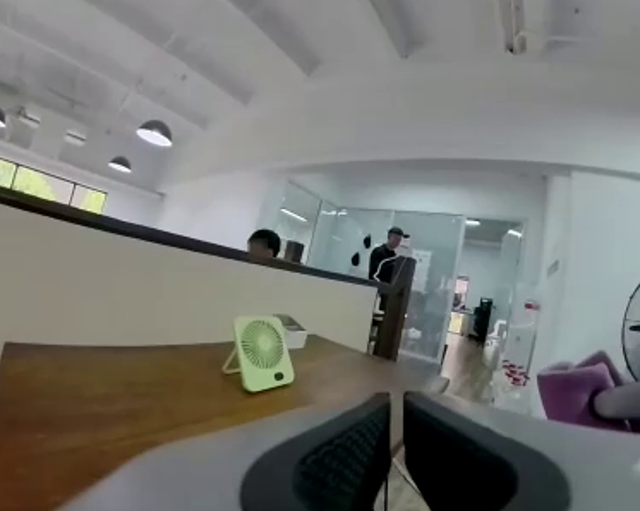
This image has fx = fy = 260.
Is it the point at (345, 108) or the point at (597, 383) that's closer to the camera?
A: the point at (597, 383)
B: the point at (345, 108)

A

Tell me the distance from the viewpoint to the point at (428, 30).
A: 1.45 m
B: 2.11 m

B

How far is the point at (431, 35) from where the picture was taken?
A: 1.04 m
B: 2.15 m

B

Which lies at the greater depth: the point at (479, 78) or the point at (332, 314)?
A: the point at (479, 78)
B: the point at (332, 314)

A

